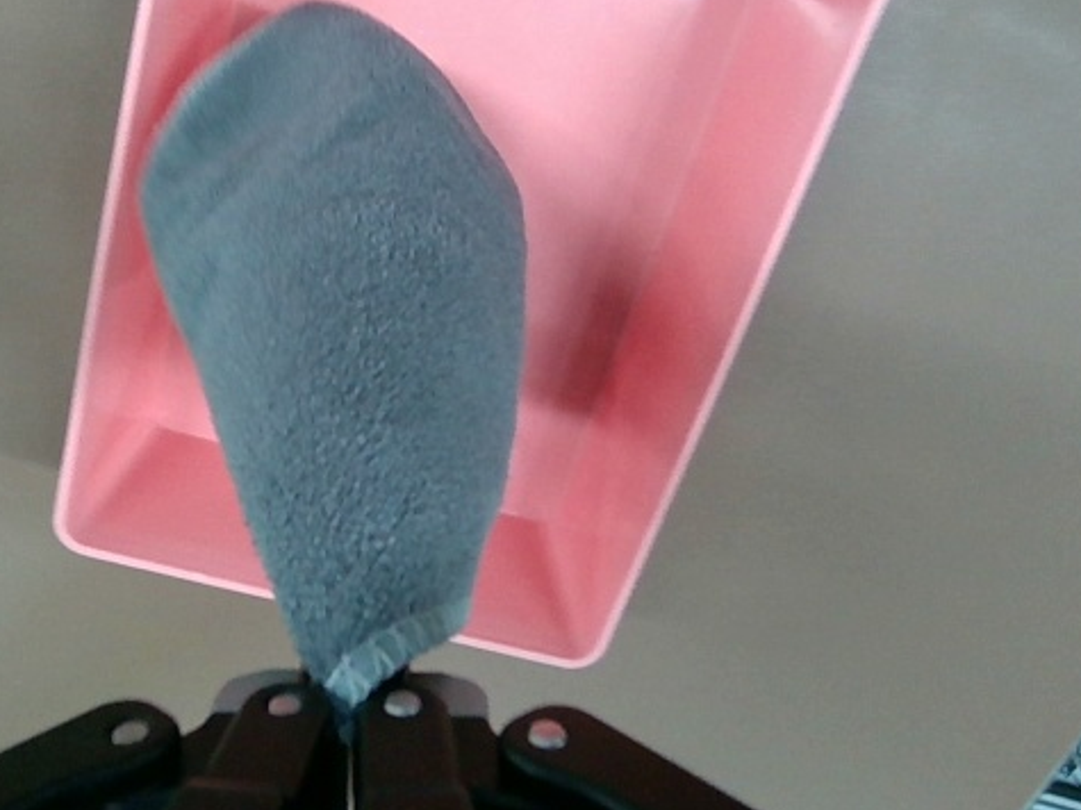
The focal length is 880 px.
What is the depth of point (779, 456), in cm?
46.8
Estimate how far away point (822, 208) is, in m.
0.423
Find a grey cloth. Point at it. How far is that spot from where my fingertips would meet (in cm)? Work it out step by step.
Where the fingertips would meet: pixel (370, 638), depth ~ 16.4 cm
Grey cloth: pixel (335, 221), depth ~ 17.3 cm
Forward = object depth - fingertip depth = 17.3 - 16.4 = 0.9 cm
Right of the fingertips ~ -0.7 cm
Down from the fingertips ~ -7.9 cm
Total distance = sqrt(forward**2 + right**2 + down**2) = sqrt(0.9**2 + (-0.7)**2 + (-7.9)**2) = 8.0 cm
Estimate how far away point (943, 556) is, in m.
0.490
